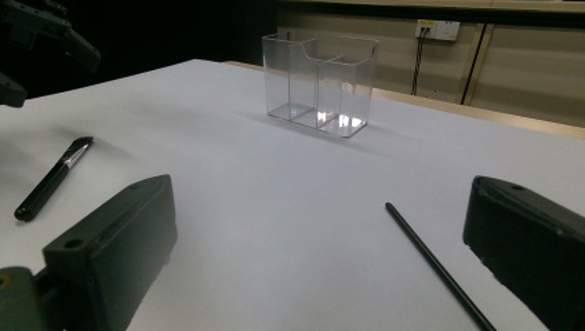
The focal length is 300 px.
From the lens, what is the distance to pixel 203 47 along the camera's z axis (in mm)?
1094

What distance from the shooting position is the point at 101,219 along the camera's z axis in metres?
0.061

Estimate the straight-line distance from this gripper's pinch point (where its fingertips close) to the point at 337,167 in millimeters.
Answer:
187

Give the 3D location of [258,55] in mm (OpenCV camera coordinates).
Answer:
(-151, -499, 1373)

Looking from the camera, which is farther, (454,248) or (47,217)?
(47,217)

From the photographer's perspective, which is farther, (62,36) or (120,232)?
(62,36)

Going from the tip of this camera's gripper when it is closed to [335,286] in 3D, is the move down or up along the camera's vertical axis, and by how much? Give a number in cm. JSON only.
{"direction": "down", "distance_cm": 6.8}

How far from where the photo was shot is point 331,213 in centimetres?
23.9

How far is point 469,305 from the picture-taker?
6.53 inches

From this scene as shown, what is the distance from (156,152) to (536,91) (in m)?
1.444

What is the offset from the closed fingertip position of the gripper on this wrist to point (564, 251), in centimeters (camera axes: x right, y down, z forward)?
(4.5, 1.1, -5.3)

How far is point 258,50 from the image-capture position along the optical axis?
1360 millimetres

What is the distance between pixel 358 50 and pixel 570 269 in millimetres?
326

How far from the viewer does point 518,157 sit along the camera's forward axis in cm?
30.4

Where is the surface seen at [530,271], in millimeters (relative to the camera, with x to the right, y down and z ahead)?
(54, 24, 67)

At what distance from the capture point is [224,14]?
1.126 meters

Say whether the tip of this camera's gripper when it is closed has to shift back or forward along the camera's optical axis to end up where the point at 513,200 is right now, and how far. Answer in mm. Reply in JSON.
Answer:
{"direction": "back", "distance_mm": 42}

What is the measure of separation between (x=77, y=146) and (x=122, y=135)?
49 mm

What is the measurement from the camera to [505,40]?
46.53 inches

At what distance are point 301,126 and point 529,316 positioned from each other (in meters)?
0.278

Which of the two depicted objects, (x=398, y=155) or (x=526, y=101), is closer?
(x=398, y=155)

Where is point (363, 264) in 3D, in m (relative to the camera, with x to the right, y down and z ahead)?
(0.047, 0.065, 0.196)

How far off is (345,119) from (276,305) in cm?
22.0

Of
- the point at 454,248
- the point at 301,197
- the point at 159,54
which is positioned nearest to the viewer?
the point at 454,248

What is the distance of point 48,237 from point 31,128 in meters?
0.248

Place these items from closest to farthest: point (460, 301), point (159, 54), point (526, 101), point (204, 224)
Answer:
point (460, 301), point (204, 224), point (159, 54), point (526, 101)

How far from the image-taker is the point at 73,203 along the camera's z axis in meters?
0.254
